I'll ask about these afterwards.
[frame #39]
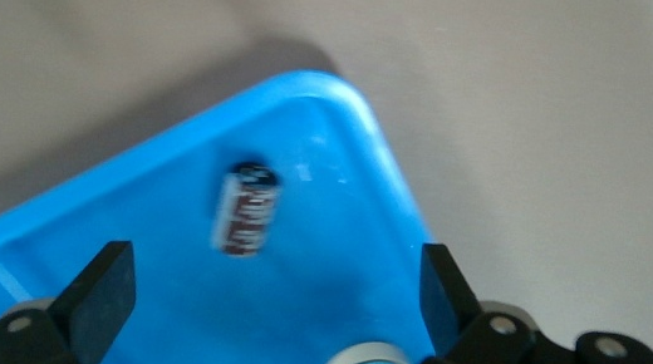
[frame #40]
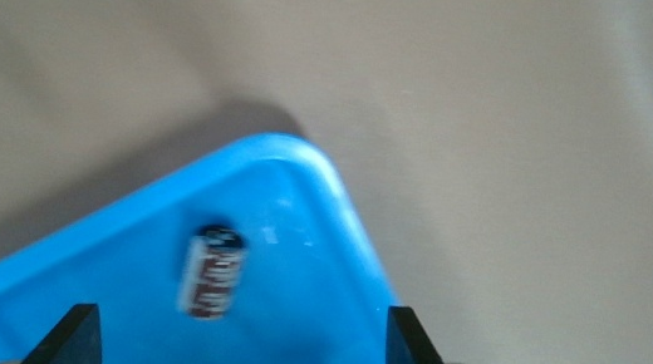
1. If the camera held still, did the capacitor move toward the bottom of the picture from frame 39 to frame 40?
Yes.
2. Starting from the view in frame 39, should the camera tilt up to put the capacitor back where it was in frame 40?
Yes.
